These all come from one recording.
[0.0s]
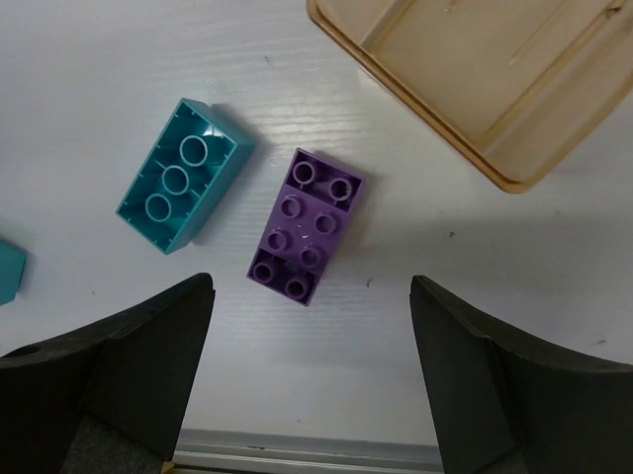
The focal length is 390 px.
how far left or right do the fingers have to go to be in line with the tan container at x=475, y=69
0.066 m to the right
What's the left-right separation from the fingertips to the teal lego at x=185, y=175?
0.055 m to the left
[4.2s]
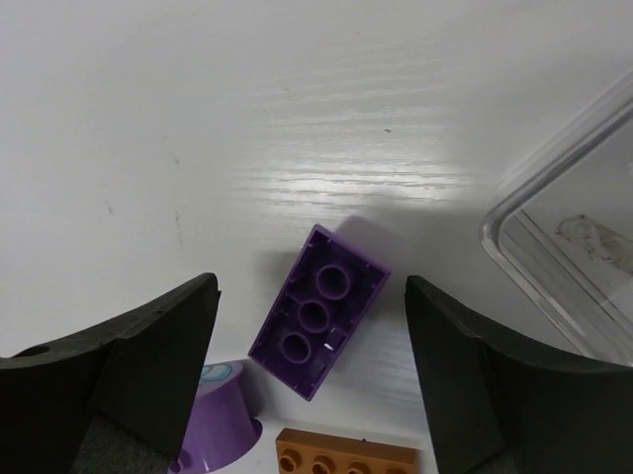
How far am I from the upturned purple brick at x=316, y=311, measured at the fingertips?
0.011 m
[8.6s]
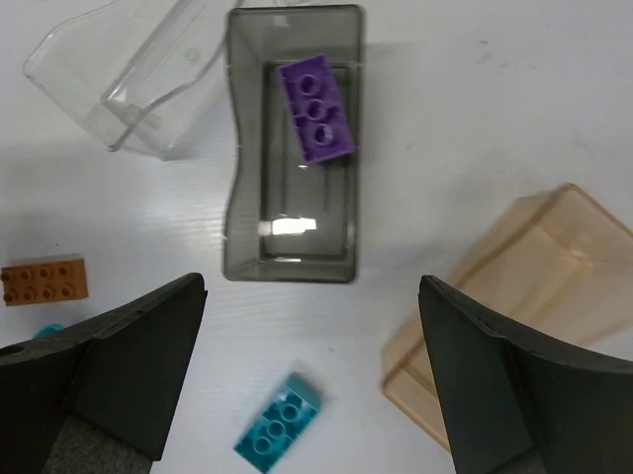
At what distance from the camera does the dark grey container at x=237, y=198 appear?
0.239 m
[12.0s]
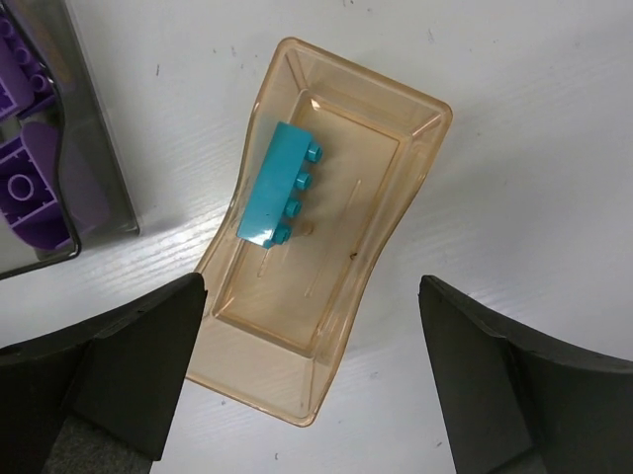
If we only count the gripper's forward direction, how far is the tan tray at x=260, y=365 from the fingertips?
0.006 m
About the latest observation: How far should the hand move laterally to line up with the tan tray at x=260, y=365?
0.032 m to the left
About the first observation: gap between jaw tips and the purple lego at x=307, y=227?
0.028 m
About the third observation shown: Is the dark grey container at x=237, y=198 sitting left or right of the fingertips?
left
